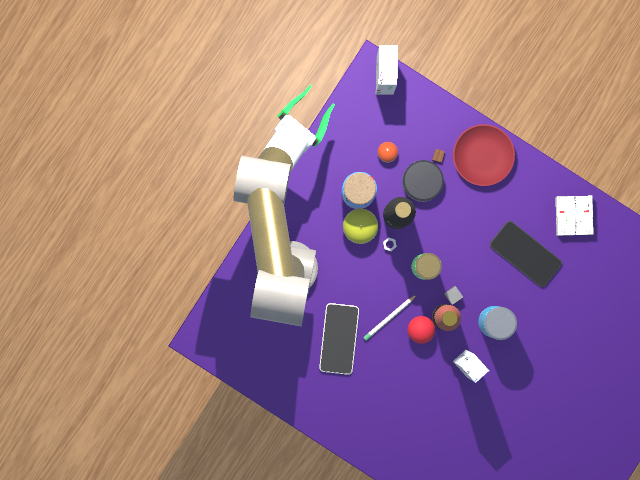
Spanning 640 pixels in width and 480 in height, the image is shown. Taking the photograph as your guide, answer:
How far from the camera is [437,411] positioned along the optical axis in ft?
10.38

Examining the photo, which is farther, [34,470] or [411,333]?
[34,470]

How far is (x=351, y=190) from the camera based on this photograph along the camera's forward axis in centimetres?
303.9

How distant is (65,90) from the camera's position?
3.90 meters

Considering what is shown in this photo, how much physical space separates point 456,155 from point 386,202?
6.90 inches

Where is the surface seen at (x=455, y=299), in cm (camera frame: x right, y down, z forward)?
(28.0, 12.3, 314.2)

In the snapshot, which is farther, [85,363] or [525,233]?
[85,363]

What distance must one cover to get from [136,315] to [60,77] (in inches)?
25.26

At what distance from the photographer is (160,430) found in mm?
3880

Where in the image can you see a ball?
[387, 152]

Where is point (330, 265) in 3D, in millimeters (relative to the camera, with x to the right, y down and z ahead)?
(22, 53, 3172)

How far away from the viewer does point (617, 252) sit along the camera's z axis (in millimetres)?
3172

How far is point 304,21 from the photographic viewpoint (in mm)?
3906

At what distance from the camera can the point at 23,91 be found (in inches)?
153.63

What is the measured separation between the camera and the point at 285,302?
2695mm

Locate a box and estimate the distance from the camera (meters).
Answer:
(471, 366), 2.988 meters

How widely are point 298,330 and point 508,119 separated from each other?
1030 millimetres

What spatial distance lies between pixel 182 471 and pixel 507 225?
120.1 cm
